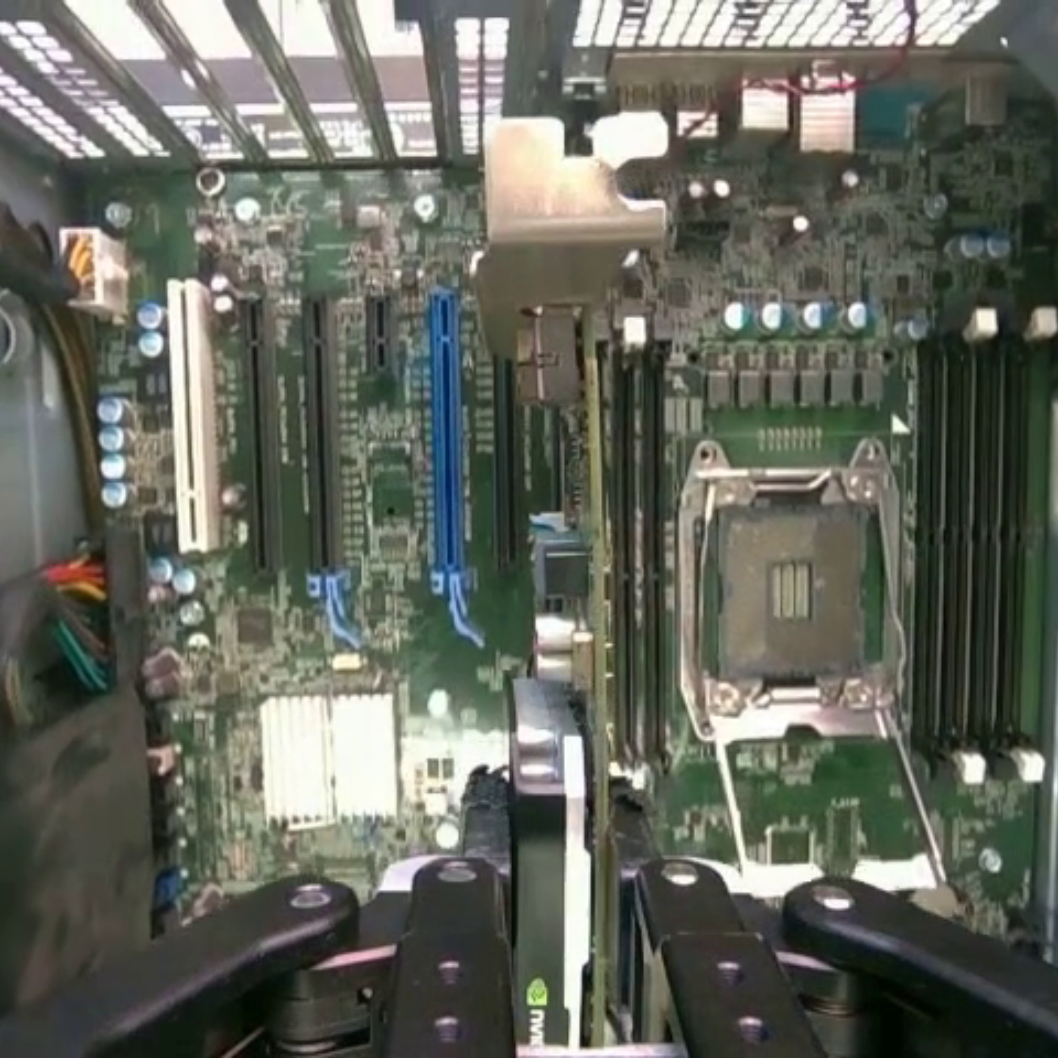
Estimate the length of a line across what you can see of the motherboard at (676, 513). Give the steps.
Real size ≈ 31.6 cm
Endpoints: (111, 513), (1041, 513)
Apparent size = 1041 − 111 = 930 px
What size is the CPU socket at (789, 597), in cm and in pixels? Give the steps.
Real size ≈ 8.7 cm
Endpoints: (788, 469), (791, 727)
Apparent size = √((791 − 788)² + (727 − 469)²) = 258 px
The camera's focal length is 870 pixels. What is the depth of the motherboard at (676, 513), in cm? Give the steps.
Depth = focal length × real size ÷ apparent size = 870 × 31.6 ÷ 930 = 29.6 cm
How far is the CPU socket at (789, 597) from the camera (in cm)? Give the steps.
Depth = focal length × real size ÷ apparent size = 870 × 8.7 ÷ 258 = 29.3 cm
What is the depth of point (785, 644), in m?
0.30
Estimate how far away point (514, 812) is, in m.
0.13
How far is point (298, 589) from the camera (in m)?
0.29
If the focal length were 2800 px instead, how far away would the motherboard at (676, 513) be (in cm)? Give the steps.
Depth = focal length × real size ÷ apparent size = 2800 × 31.6 ÷ 930 = 95.1 cm
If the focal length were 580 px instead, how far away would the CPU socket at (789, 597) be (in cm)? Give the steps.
Depth = focal length × real size ÷ apparent size = 580 × 8.7 ÷ 258 = 19.6 cm
